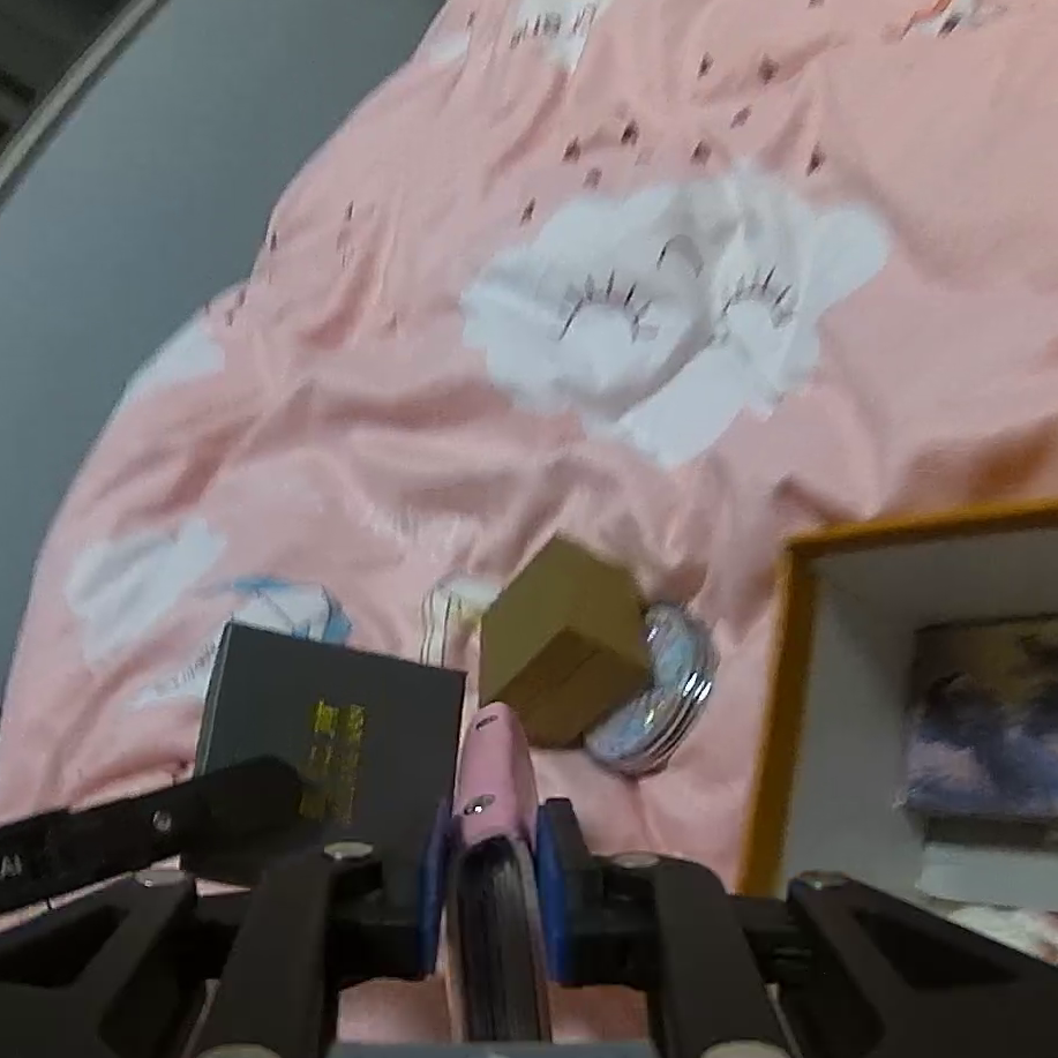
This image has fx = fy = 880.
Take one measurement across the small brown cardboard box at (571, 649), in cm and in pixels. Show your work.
Real size: about 7.0 cm
Edge pixels: (502, 592), (630, 699)
Size in pixels = sqrt((630 - 502)^2 + (699 - 592)^2) = 167 px
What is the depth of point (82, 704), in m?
0.471
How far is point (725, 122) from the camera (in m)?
0.402
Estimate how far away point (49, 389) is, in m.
1.274
